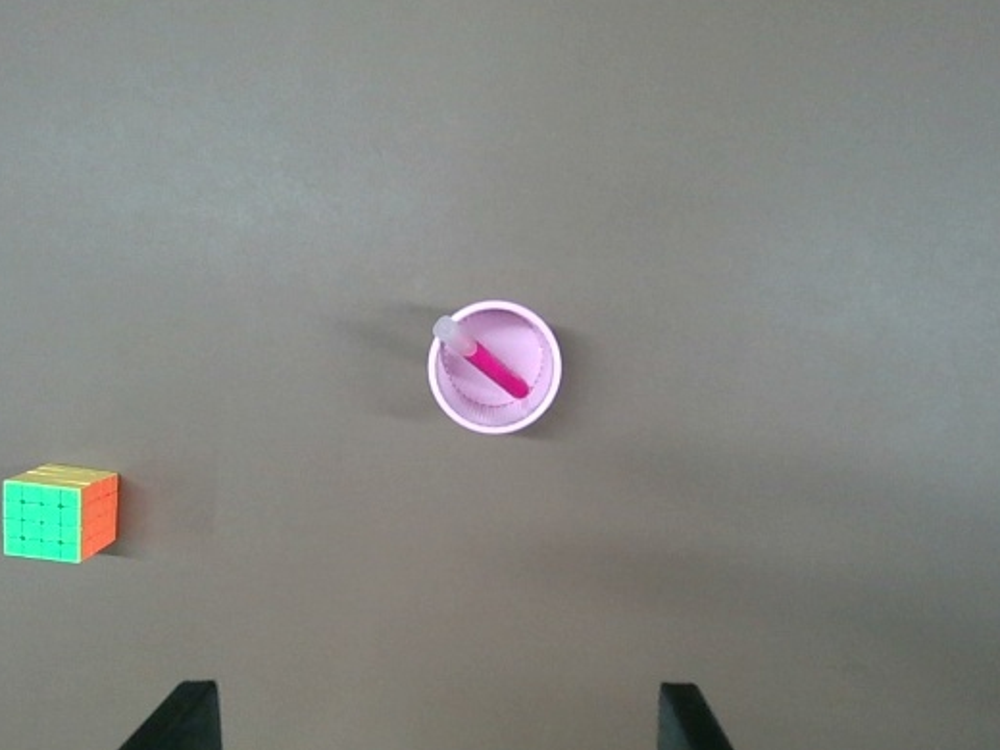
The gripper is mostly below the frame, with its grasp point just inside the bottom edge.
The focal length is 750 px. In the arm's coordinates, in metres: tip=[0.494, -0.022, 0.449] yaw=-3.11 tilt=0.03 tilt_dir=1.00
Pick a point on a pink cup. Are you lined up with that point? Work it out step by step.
Pink cup: at (545, 393)
Where the gripper would land: (486, 461)
Error right in the picture ≈ 0.043 m
Error up in the picture ≈ 0.059 m
Picture right, in the arm's axes = (cos(yaw), sin(yaw)) = (cos(-3.11), sin(-3.11)) = (-1.000, -0.032)
Picture up, in the arm's axes = (-sin(yaw), cos(yaw)) = (0.032, -1.000)
Move = error right × picture right + error up × picture up = 0.043 × (-1.000, -0.032) + 0.059 × (0.032, -1.000) = (-0.041, -0.060) m
New position = tip + move = (0.494, -0.022) + (-0.041, -0.060) = (0.453, -0.082) m
Distance to move = √((-0.041)² + (-0.060)²) = 0.073 m
Lined up (within 0.02 m)? 0.073 ≥ 0.02, so no
